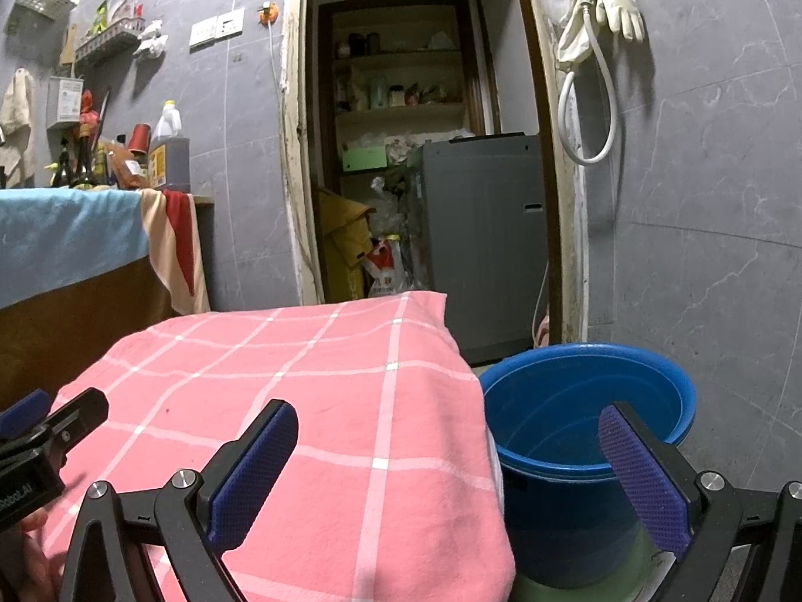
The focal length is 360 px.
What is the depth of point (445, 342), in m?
0.357
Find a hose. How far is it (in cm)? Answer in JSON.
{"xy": [569, 79], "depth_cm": 70.2}
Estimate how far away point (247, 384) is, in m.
0.281
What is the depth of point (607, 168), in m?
0.877
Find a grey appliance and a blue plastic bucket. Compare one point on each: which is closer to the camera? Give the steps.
Grey appliance: at (478, 190), depth ≈ 122.3 cm
Blue plastic bucket: at (572, 524), depth ≈ 29.3 cm
Depths: 29.3 < 122.3
Closer to the camera: blue plastic bucket
